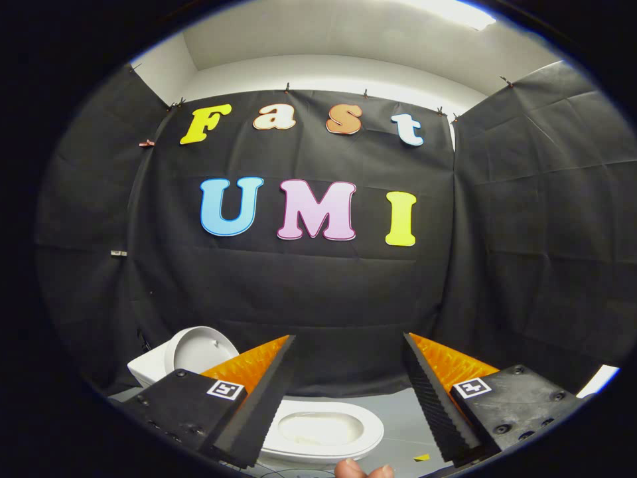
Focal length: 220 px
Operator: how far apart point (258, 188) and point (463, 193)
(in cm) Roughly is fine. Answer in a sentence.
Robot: The real-world distance between point (258, 188) and point (463, 193) is approximately 108 centimetres.
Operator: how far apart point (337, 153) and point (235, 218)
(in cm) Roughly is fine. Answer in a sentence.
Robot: The real-world distance between point (337, 153) and point (235, 218) is approximately 63 centimetres.
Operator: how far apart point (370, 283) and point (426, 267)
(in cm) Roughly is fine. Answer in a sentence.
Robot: The real-world distance between point (370, 283) and point (426, 267) is approximately 32 centimetres.
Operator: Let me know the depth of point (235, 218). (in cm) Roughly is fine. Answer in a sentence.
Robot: The camera sees point (235, 218) at a depth of 99 centimetres.
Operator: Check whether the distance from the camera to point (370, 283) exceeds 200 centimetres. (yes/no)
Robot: no
